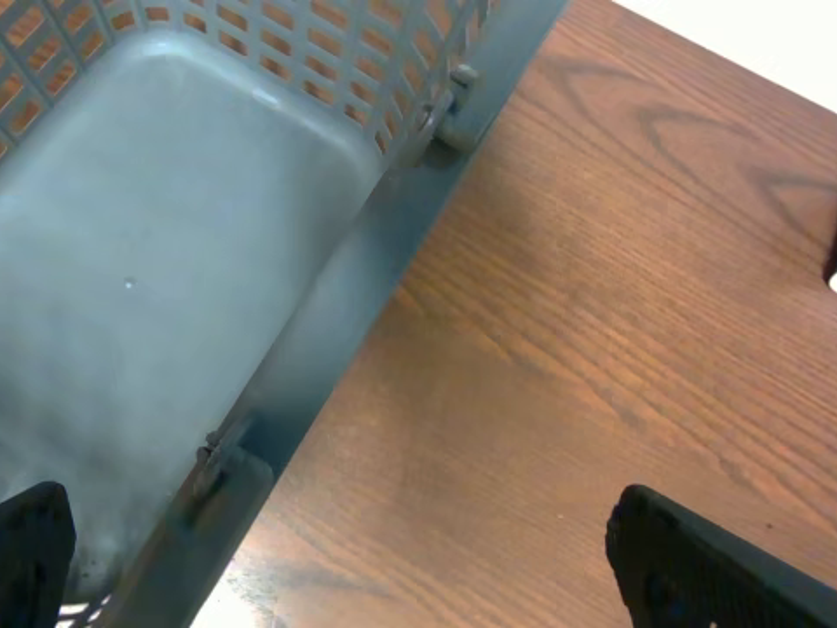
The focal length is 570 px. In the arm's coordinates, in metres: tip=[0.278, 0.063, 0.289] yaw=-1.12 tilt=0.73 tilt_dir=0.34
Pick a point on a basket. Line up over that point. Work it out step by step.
Basket: at (67, 341)
Going straight down, the gripper lands at: (288, 483)
Offset right in the picture ≈ -0.156 m
Offset up in the picture ≈ 0.092 m
Picture right, in the arm's axes = (cos(yaw), sin(yaw)) = (cos(-1.12), sin(-1.12)) = (0.436, -0.900)
Picture up, in the arm's axes = (-sin(yaw), cos(yaw)) = (0.900, 0.436)
Move = offset right × picture right + offset up × picture up = -0.156 × (0.436, -0.900) + 0.092 × (0.900, 0.436) = (0.015, 0.181) m
Goal = tip + move = (0.278, 0.063) + (0.015, 0.181) = (0.293, 0.244) m
Distance to move = √(0.015² + 0.181²) = 0.182 m
Lined up before the move (within 0.02 m)? 0.182 ≥ 0.02, so no
